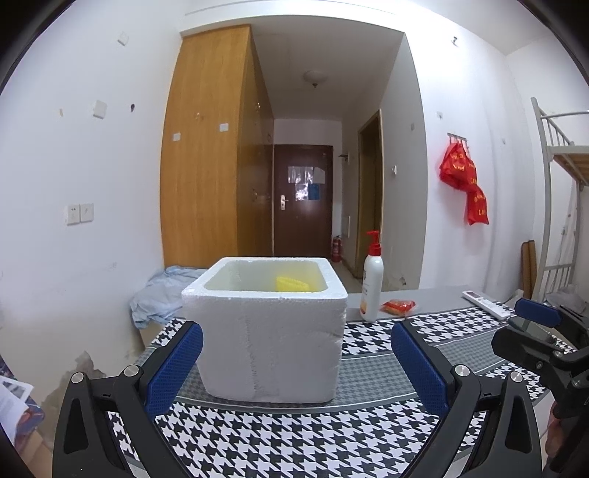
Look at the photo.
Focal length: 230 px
**Question:** Find the distance between the white foam box located at x=269, y=331 and pixel x=425, y=209. A rough figure will do. Use a full sentence.
**Answer:** The estimated distance from pixel x=425, y=209 to the white foam box located at x=269, y=331 is 1.5 metres.

**Question:** How far is pixel x=152, y=256 from me, looking through this camera? A rough figure will do. Use a full sentence.
**Answer:** Relative to the camera, pixel x=152, y=256 sits at a depth of 1.3 metres.

**Question:** Please report the distance between the lens and the white foam box located at x=269, y=331. A rough figure will do. Use a full sentence.
**Answer:** The picture puts the white foam box located at x=269, y=331 at a depth of 0.2 metres.

**Question:** Which is closest to the camera between pixel x=245, y=405 and pixel x=409, y=121? Use a full sentence.
**Answer:** Of pixel x=245, y=405 and pixel x=409, y=121, the one in front from the camera's view is pixel x=245, y=405.

**Question:** What's the 3D distance pixel x=202, y=249 to pixel x=245, y=405? A rough figure will do. Use a full sentence.
**Answer:** distance from pixel x=202, y=249 to pixel x=245, y=405 is roughly 1.4 metres

**Question:** Say whether pixel x=429, y=423 sits closer to the lens than pixel x=226, y=83 does. Write 1 for yes and 0 for no.
**Answer:** 1

**Question:** Does the gap between the lens and pixel x=425, y=209 exceed 0.6 metres? Write 1 for yes and 0 for no.
**Answer:** 1

